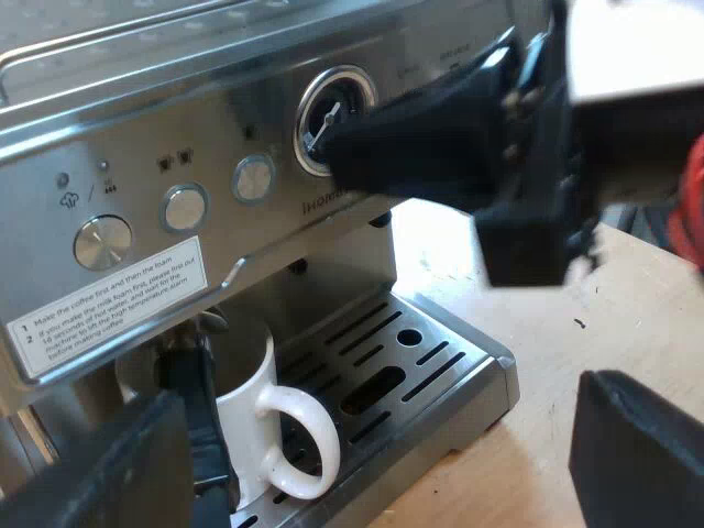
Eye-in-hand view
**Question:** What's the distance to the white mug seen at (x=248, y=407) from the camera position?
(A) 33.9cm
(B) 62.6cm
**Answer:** A

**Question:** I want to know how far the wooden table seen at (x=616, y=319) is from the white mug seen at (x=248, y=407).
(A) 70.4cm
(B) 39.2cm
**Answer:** B

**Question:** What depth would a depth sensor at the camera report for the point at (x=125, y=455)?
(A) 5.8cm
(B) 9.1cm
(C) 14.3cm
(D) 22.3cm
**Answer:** B

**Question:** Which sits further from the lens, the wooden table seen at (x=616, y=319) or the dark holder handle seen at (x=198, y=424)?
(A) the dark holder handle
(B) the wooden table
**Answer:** B

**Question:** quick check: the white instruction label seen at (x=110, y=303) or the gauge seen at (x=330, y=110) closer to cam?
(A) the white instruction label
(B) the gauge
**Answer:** A

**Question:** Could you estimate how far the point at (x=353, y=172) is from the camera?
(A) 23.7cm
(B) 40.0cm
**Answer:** A

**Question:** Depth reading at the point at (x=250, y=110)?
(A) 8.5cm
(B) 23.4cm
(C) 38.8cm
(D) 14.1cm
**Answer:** B

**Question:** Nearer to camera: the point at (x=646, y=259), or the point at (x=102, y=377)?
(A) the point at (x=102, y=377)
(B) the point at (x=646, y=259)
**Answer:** A

